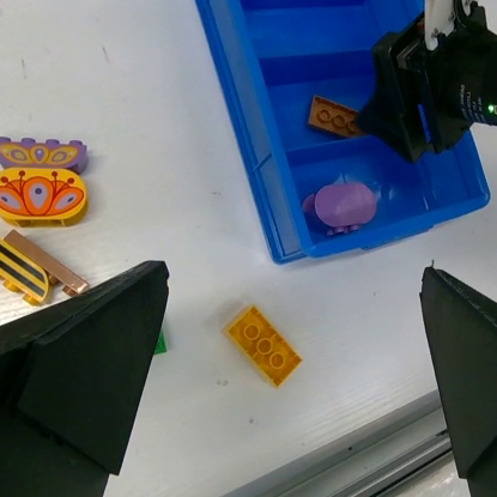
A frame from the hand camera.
Q: Tapping the brown bar at (47, 266) on its left edge sends it which way, toward the centre or away from the centre of the image?
A: toward the centre
Q: Facing the same way as the lens, would the brown bar at (47, 266) be off to your left or right?
A: left
